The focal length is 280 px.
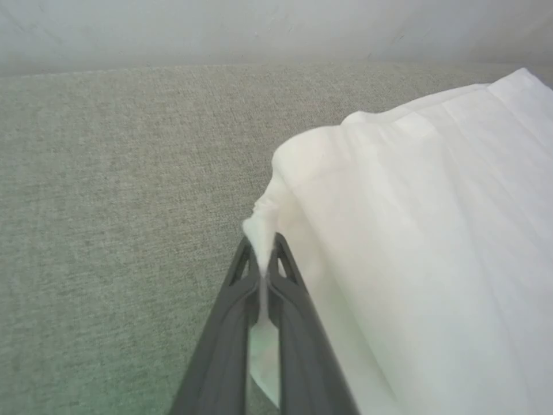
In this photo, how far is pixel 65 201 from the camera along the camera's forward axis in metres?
0.119

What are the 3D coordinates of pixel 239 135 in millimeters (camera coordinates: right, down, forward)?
(-20, -39, 154)

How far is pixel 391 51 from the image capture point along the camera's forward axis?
11.95 inches

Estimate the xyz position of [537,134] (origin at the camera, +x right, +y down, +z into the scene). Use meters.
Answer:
(0.198, -0.056, 0.207)

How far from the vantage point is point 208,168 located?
0.460 ft

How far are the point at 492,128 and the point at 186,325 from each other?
23.3 centimetres

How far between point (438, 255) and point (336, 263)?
0.171ft

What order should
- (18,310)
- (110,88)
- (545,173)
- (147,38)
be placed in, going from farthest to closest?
(147,38) → (545,173) → (110,88) → (18,310)

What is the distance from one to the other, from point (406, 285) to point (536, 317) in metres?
0.074

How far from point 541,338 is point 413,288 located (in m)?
0.072

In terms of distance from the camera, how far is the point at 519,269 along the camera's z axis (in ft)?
0.482

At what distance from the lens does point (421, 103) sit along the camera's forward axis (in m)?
0.197

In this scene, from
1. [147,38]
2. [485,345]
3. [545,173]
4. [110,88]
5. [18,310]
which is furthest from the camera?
[147,38]

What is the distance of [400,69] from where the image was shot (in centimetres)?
22.5

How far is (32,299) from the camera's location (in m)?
0.102

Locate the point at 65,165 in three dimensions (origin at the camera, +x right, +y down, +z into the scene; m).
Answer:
(-0.096, -0.019, 0.126)

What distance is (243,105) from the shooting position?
16.5 centimetres

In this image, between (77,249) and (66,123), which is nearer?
(77,249)

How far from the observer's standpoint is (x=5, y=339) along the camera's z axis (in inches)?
3.75

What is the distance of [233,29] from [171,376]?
25.1cm

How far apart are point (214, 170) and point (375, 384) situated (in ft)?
0.381

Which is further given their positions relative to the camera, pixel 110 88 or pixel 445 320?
pixel 110 88

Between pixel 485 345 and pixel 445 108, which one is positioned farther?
pixel 445 108
